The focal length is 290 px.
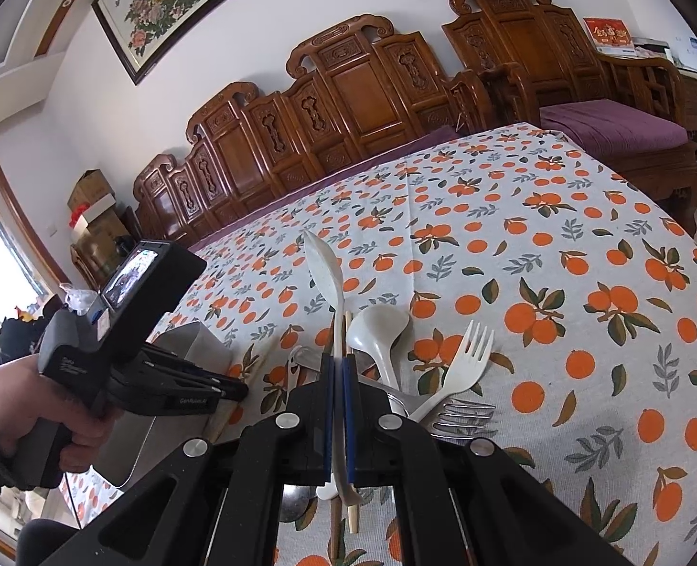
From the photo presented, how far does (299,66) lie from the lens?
1.069 meters

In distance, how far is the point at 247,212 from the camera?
4.869 ft

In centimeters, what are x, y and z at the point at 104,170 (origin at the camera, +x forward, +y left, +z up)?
(158.8, 190.5, 91.4)

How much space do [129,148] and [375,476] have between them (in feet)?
7.546

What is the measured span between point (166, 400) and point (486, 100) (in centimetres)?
76.3

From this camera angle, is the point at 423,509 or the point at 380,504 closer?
the point at 423,509

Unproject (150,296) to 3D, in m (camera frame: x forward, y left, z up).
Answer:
(0.139, 0.111, -0.007)

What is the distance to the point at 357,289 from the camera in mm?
304

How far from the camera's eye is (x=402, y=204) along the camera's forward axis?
0.414m

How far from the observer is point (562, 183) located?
0.277 m

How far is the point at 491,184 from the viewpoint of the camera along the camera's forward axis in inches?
13.65

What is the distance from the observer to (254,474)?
53 mm

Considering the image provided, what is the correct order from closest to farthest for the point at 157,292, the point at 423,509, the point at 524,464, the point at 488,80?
the point at 423,509, the point at 524,464, the point at 157,292, the point at 488,80

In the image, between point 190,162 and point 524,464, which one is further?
point 190,162

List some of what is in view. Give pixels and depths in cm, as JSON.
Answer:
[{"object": "desk", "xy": [578, 279], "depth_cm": 18.0}]

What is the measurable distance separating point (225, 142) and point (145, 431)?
57.94 inches

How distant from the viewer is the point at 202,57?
1.077 meters

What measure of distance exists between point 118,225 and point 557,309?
7.993ft
